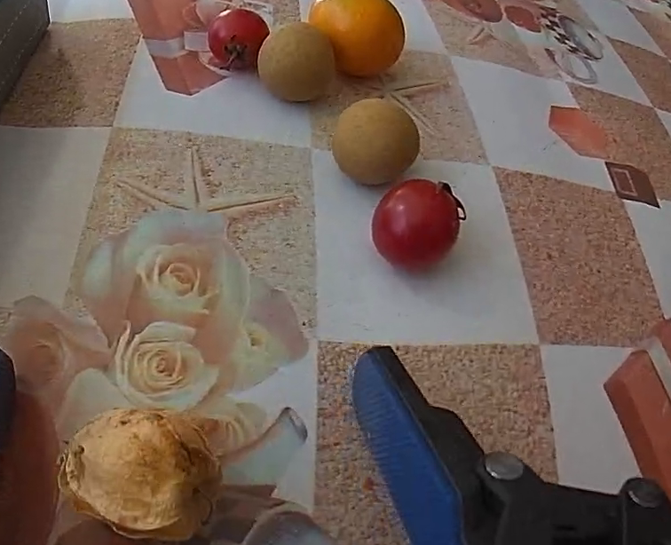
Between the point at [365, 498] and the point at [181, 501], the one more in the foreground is the point at [181, 501].
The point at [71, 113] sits 15.6cm from the camera.
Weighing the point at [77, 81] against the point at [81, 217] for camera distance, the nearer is the point at [81, 217].
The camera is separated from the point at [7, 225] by 12.8cm.
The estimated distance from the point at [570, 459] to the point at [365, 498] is 5.8cm.
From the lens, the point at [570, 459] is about 13.0cm away.
